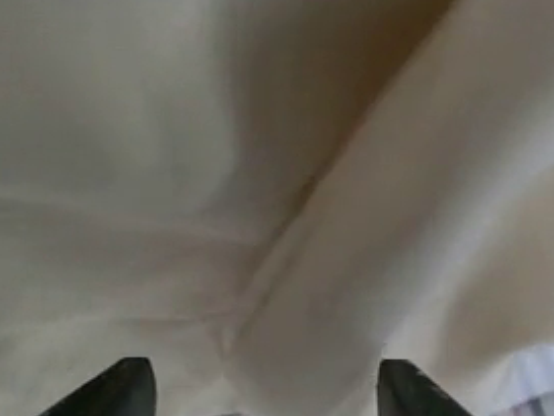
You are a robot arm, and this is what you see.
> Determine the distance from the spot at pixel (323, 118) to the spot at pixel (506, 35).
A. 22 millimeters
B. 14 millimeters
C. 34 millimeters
C
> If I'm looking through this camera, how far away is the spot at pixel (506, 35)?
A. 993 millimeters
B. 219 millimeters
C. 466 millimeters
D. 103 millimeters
D
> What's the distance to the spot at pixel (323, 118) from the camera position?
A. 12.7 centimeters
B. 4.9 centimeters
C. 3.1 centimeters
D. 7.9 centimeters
A
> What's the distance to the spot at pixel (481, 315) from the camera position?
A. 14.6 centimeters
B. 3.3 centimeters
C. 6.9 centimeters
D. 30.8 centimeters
A
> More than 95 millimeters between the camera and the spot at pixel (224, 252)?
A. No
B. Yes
B
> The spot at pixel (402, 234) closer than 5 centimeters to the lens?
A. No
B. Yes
A
